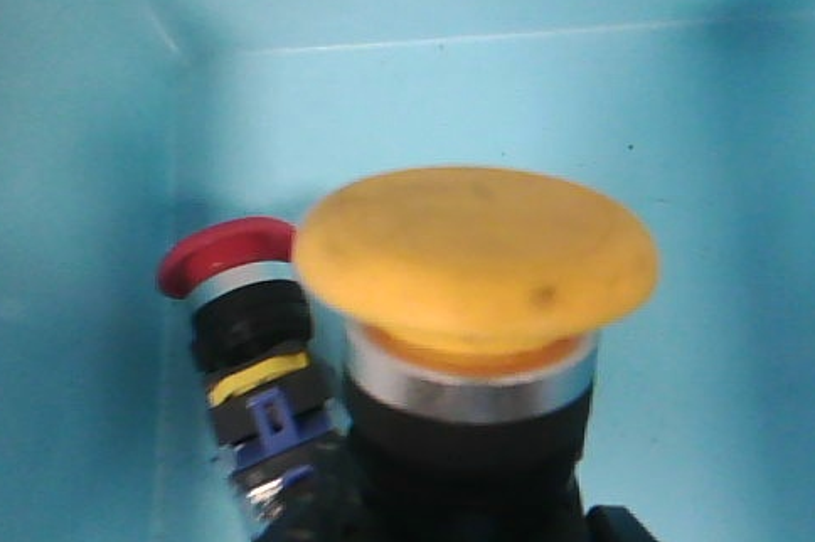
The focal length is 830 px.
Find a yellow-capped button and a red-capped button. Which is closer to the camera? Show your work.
Yellow-capped button: pixel (474, 265), depth ≈ 8.5 cm
Red-capped button: pixel (253, 239), depth ≈ 21.1 cm
Comparison: 8.5 < 21.1
Closer: yellow-capped button
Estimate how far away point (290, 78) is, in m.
0.258
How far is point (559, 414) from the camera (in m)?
0.092
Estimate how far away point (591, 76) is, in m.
0.252
